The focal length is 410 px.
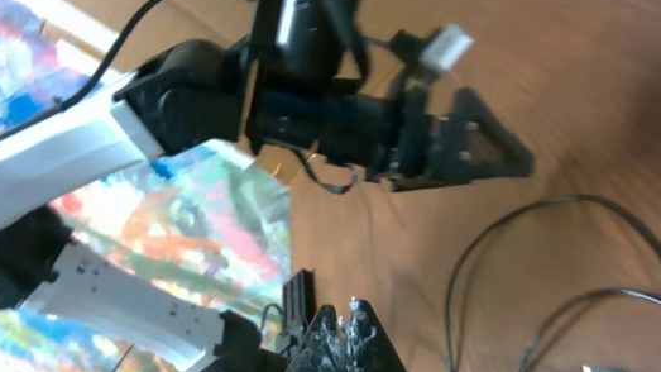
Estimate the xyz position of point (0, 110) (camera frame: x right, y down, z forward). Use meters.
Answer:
(-0.777, -0.177, 0.967)

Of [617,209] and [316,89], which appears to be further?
[617,209]

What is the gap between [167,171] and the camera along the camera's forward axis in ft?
3.438

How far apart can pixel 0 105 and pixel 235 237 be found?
0.636m

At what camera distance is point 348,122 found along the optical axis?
0.301 metres

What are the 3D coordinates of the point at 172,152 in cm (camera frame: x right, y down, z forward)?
(-11.2, -2.4, 29.1)

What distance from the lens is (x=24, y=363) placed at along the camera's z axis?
46.14 inches

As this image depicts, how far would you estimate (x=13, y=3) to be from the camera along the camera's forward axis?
2.960 feet

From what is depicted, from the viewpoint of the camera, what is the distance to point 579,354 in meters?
0.323

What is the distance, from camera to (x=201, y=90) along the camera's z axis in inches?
10.69

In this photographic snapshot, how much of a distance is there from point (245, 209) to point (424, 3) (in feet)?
2.209

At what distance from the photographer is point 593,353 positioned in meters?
0.315

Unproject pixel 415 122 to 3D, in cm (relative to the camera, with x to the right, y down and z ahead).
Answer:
(5.9, -4.4, 28.6)

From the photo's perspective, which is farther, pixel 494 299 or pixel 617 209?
pixel 494 299

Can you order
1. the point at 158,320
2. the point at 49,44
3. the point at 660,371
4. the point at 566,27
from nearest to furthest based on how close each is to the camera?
1. the point at 660,371
2. the point at 158,320
3. the point at 566,27
4. the point at 49,44

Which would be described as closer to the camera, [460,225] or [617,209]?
[617,209]

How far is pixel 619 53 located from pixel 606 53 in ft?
0.056

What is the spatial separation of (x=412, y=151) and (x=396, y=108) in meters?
0.045

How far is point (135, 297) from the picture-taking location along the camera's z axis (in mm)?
435

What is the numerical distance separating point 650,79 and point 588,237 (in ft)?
0.576

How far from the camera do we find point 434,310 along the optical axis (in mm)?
465

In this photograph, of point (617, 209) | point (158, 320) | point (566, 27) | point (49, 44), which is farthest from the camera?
point (49, 44)

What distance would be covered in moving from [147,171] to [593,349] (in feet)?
3.284
